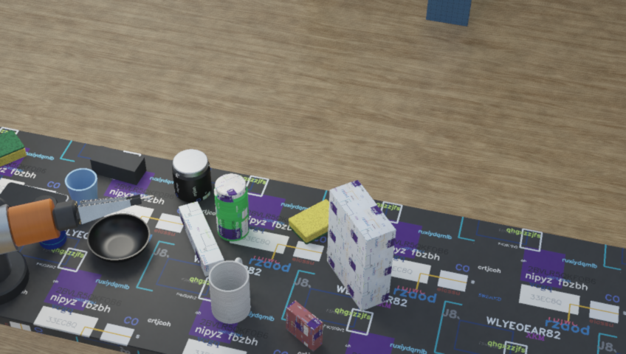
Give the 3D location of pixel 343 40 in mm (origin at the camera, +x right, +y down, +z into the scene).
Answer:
(121, -538, 4005)

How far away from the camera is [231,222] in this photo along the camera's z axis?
85.99 inches

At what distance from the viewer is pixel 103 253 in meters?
2.200

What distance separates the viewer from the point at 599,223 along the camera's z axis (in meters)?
3.335

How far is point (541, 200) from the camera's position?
340.5 cm

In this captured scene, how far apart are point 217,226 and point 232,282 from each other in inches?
6.72

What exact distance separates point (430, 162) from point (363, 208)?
5.096 feet

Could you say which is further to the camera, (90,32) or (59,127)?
(90,32)

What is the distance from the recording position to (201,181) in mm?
2274

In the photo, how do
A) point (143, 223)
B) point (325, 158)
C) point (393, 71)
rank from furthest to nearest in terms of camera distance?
point (393, 71) → point (325, 158) → point (143, 223)

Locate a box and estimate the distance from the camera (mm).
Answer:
(200, 237), 2194 mm

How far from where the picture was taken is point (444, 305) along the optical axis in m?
2.119

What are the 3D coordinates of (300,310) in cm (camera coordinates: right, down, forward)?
(-2.4, 26.5, 201.5)

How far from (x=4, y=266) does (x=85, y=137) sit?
1.546 metres

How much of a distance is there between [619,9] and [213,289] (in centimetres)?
276.2

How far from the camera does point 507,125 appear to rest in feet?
12.036

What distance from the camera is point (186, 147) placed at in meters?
3.561

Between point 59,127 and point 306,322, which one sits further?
point 59,127
